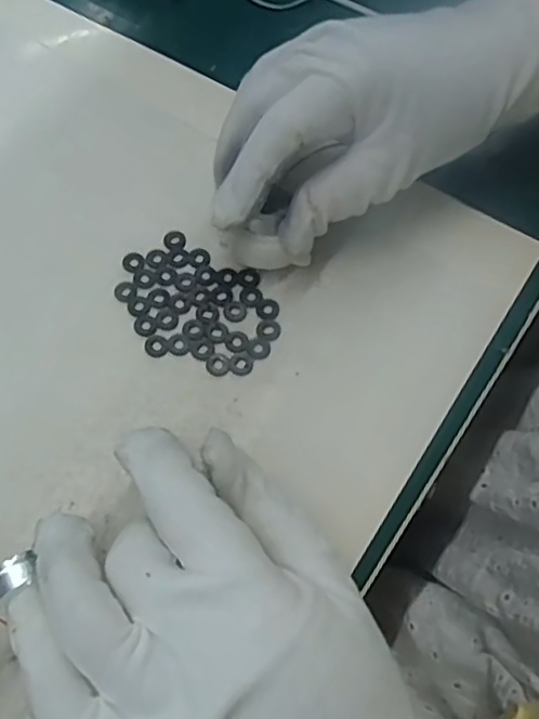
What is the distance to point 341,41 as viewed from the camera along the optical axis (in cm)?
25.6

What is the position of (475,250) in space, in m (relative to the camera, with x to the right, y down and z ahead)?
(0.097, -0.052, 0.320)

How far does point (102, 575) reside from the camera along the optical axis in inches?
7.68

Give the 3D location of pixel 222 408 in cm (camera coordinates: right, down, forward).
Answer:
(-2.1, 2.1, 26.8)

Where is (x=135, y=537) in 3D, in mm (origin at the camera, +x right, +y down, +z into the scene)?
(-44, 59, 200)

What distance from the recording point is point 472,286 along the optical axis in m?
0.313

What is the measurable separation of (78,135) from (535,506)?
1.018 ft

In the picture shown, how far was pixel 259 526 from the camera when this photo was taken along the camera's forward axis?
0.683 ft

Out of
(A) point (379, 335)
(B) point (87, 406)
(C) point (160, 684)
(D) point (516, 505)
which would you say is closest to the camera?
(C) point (160, 684)

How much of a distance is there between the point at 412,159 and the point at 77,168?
0.545 feet

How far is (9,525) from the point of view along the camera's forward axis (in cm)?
23.8

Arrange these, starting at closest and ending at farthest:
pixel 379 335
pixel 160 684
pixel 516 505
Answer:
1. pixel 160 684
2. pixel 379 335
3. pixel 516 505

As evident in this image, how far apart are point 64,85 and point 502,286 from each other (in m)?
0.254

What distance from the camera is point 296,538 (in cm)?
21.2

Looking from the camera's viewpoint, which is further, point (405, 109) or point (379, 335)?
point (379, 335)

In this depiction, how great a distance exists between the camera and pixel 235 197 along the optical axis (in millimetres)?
264

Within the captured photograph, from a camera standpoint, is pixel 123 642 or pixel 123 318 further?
pixel 123 318

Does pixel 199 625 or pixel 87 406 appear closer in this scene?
pixel 199 625

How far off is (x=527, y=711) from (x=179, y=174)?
0.290 metres

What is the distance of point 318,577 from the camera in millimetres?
207

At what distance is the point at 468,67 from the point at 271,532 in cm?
20.0

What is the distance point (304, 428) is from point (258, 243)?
84mm

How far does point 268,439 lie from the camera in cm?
26.5
